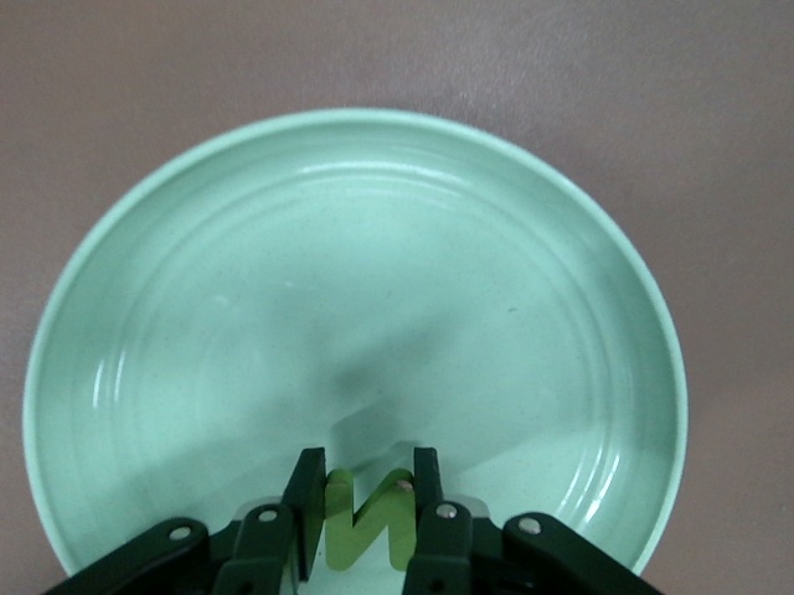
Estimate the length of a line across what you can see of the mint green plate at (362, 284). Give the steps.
Physical size ≈ 18.3 cm
Edges: (35, 341), (676, 340)
Size in pixels = √((676 − 35)² + (341 − 340)²) = 641 px
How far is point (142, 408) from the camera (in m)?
0.16
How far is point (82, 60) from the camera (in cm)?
14.5
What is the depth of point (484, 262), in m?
0.15
